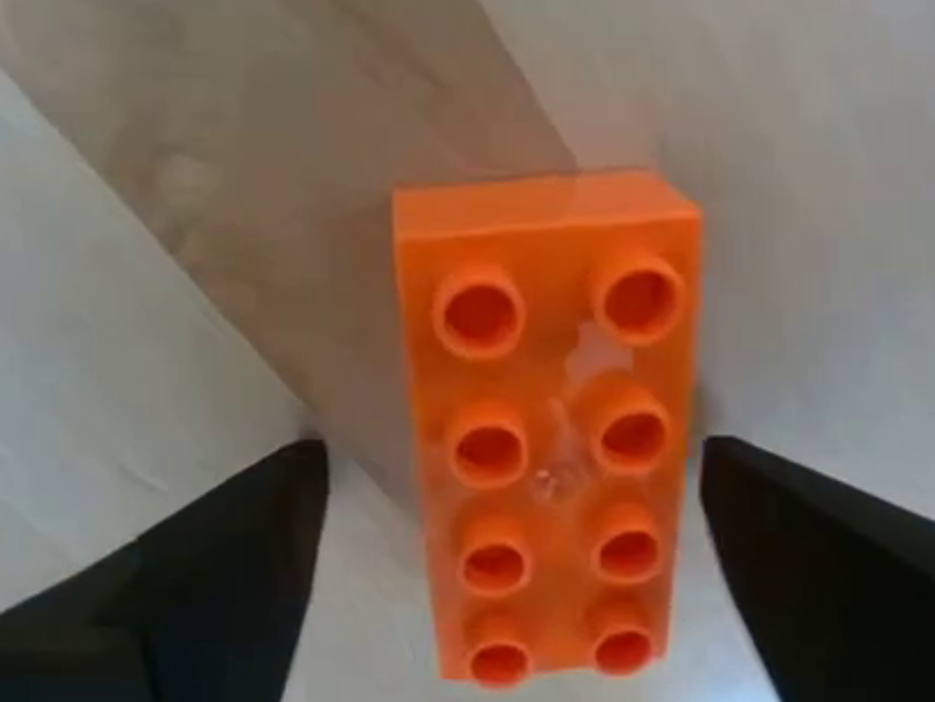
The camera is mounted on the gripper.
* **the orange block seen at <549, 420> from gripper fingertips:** 3.1 cm
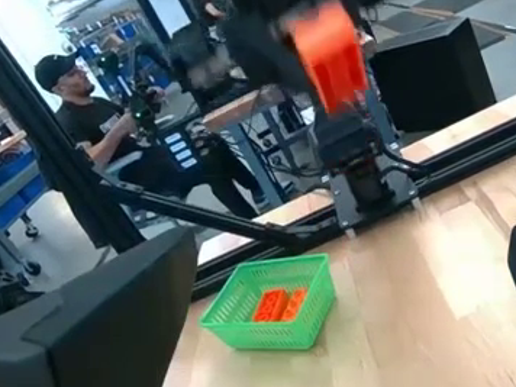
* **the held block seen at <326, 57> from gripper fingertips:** 19.8 cm
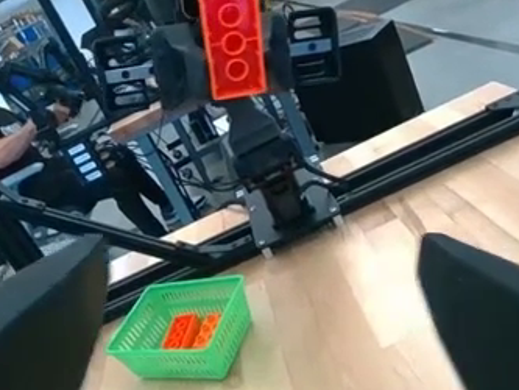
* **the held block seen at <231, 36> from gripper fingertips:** 21.3 cm
